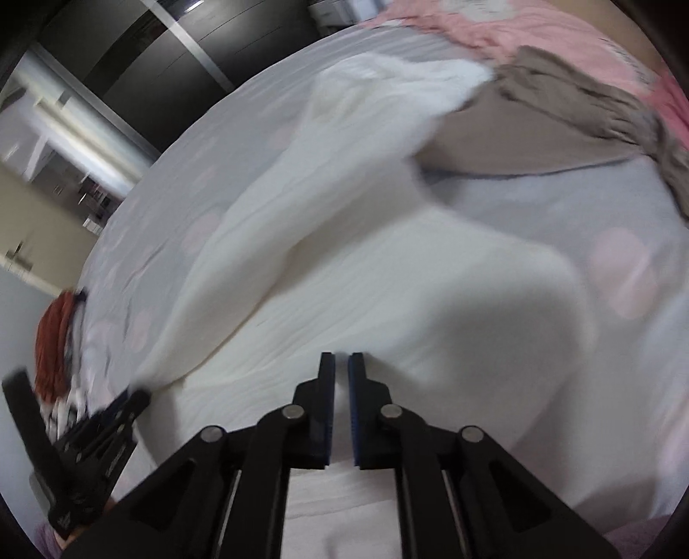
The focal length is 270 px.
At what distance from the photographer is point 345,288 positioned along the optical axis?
0.581ft

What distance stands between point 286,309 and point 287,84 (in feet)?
1.747

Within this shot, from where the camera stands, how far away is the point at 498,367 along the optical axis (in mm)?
132

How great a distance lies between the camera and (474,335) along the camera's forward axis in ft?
0.475

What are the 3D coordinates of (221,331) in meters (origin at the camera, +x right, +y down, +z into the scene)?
(-0.092, 0.032, 0.188)

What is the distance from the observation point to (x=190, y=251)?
31.4 cm

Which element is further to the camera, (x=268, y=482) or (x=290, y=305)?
(x=290, y=305)

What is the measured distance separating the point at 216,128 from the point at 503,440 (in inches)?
29.12

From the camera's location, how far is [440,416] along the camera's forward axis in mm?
134

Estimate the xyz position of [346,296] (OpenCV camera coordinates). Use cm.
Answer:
(0.3, 0.4, 17.6)

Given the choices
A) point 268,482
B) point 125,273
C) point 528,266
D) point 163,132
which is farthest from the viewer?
point 163,132

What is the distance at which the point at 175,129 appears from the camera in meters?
1.284

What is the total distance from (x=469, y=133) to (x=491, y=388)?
221 mm

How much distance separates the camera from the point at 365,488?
0.433 ft

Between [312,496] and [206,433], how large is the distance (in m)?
0.126

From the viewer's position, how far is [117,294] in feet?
1.337

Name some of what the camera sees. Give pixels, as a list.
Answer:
- brown garment (559, 124)

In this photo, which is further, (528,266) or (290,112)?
(290,112)
